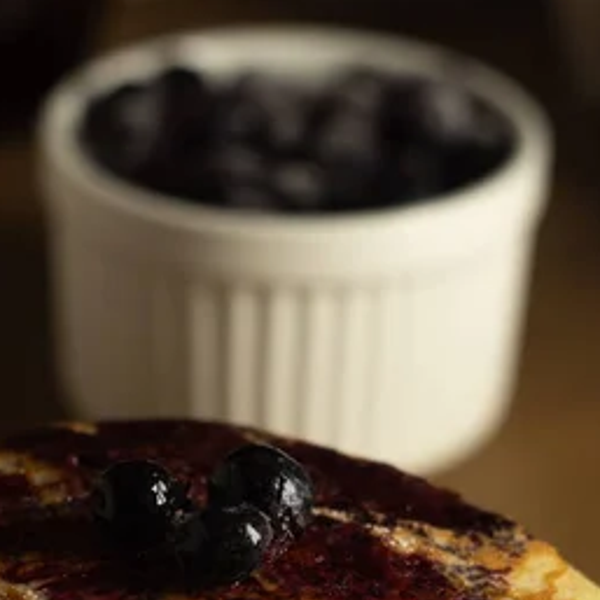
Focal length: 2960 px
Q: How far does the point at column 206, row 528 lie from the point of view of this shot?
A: 369 millimeters
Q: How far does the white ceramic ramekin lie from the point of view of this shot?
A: 524 millimeters
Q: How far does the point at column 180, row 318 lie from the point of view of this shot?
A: 531 millimeters
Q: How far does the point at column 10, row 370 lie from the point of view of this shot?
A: 589 millimeters
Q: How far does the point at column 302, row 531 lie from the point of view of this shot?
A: 385 millimeters
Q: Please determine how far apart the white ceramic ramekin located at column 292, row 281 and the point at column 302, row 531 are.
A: 146 millimeters
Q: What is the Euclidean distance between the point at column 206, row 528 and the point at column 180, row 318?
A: 165 millimeters
